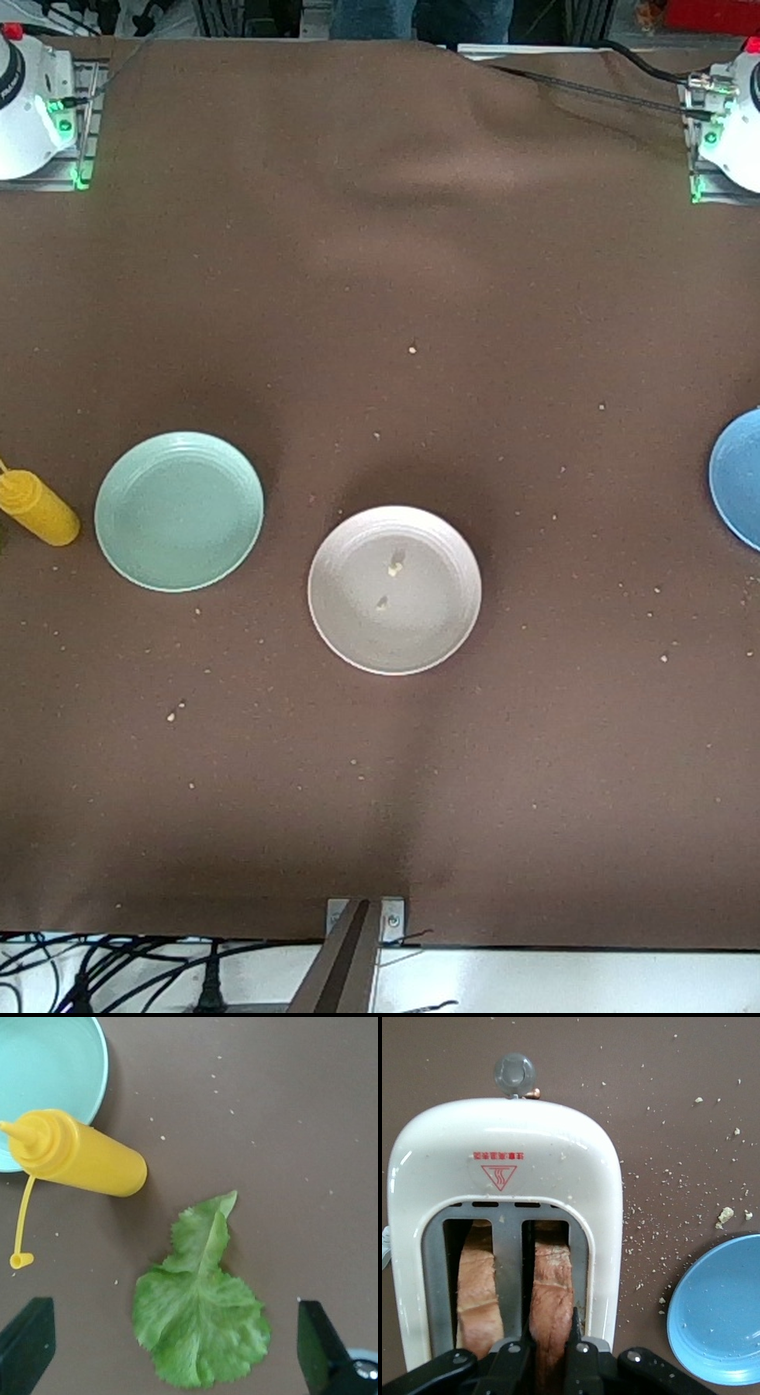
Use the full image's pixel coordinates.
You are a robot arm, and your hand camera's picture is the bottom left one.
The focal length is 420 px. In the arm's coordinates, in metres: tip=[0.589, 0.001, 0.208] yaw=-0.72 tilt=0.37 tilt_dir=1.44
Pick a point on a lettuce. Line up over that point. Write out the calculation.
Lettuce: pixel (199, 1309)
Where the gripper would land: (245, 1269)
Offset right in the image ≈ -0.040 m
Offset up in the image ≈ -0.032 m
Image right, in the arm's axes = (cos(yaw), sin(yaw)) = (cos(-0.72), sin(-0.72)) = (0.752, -0.659)
Image up, in the arm's axes = (-sin(yaw), cos(yaw)) = (0.659, 0.752)
Move = offset right * image right + offset up * image up = -0.040 * (0.752, -0.659) + (-0.032) * (0.659, 0.752) = (-0.051, 0.002) m
Target = tip + move = (0.589, 0.001) + (-0.051, 0.002) = (0.538, 0.003) m
Length of the move = sqrt((-0.051)^2 + 0.002^2) = 0.051 m
Lined up before the move (within 0.02 m)? 0.051 >= 0.02, so no
